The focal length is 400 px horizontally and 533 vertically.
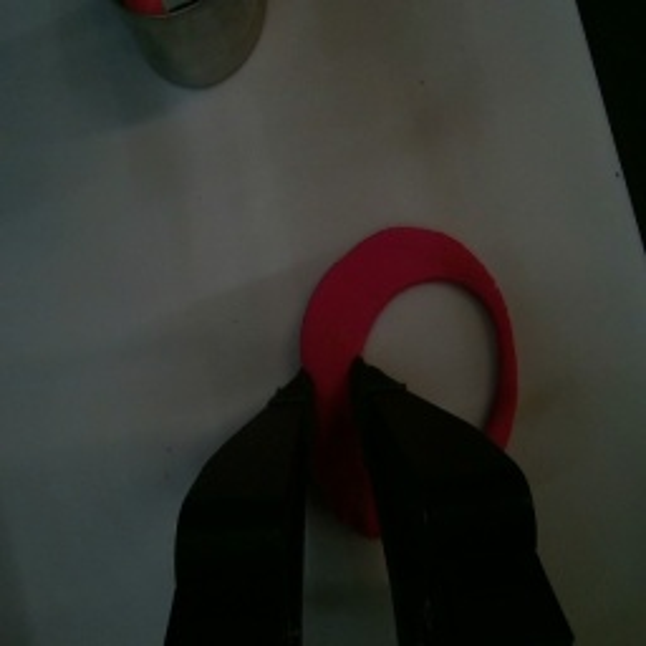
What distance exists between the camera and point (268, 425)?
10.3 centimetres

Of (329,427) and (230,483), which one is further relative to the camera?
(329,427)

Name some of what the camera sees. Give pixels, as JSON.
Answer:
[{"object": "dough ring", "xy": [405, 261]}]

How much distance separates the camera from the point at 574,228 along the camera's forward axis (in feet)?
0.48

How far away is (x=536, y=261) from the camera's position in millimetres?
147

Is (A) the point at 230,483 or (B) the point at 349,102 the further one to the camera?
(B) the point at 349,102

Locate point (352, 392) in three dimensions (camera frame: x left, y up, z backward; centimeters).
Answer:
(-1.0, -1.8, -13.9)

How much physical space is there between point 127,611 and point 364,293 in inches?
4.97

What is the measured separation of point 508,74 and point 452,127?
26mm

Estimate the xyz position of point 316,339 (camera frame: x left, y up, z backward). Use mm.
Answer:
(2, -4, -141)

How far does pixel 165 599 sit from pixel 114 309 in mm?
84

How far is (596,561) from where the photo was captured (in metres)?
0.14

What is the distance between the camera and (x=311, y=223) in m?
0.15

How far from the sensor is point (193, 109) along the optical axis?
0.15 meters

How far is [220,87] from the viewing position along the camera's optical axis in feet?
0.49

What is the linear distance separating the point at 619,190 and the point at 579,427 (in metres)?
0.07

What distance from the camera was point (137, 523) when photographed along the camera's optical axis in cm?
14.8
